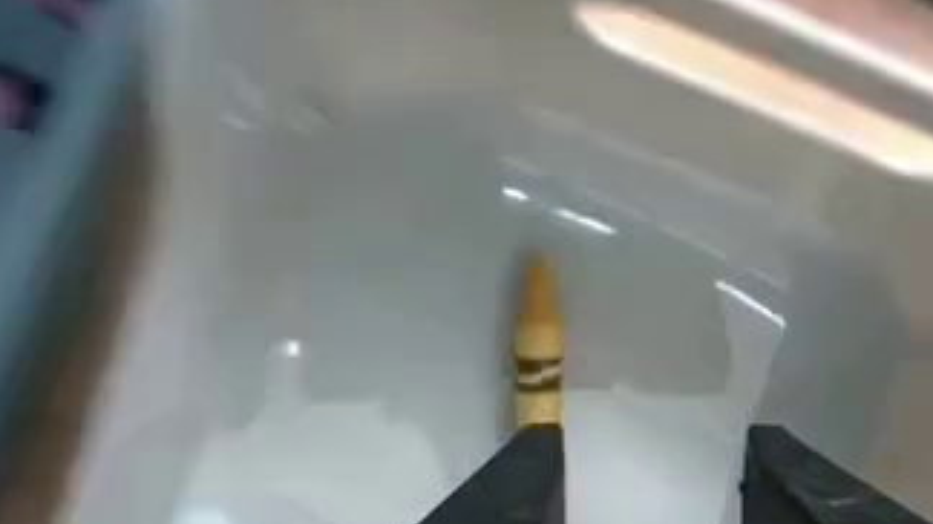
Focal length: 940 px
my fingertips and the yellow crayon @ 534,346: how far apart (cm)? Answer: 6.6 cm
